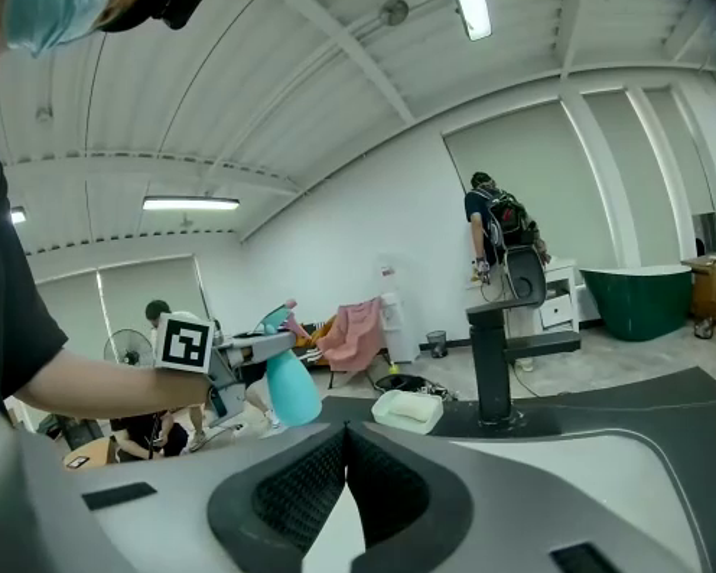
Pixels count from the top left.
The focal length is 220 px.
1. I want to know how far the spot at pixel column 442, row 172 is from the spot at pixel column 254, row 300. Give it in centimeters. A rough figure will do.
401 centimeters
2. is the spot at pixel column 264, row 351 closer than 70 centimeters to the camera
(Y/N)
Y
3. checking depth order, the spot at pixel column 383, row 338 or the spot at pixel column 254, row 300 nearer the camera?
the spot at pixel column 383, row 338
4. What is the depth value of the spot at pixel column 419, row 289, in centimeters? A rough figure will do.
268 centimeters
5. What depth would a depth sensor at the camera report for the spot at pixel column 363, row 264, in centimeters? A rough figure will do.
303 centimeters
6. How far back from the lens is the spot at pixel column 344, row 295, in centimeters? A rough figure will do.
323 centimeters
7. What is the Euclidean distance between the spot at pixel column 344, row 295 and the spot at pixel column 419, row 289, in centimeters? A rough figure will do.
112 centimeters
